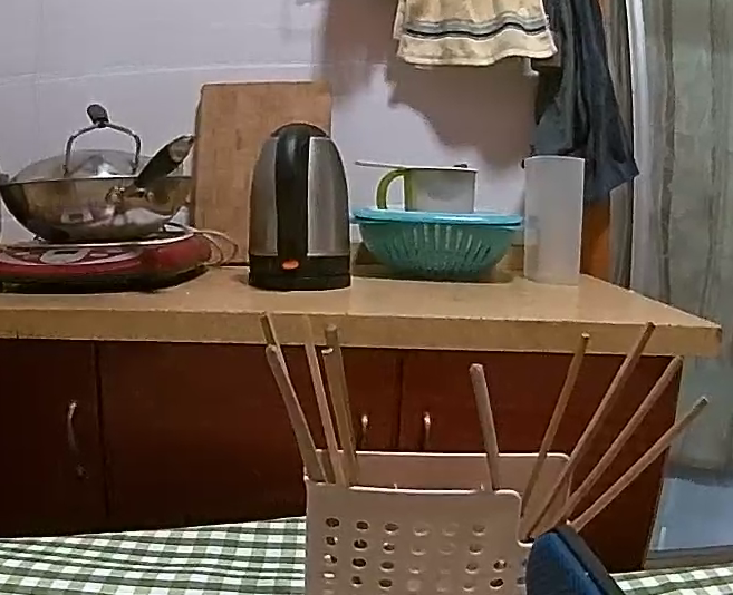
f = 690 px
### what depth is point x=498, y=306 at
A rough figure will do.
approximately 86 centimeters

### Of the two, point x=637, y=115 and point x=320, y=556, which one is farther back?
point x=637, y=115

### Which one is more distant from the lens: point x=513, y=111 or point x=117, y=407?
point x=513, y=111

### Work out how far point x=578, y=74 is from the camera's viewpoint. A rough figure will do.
approximately 121 centimeters

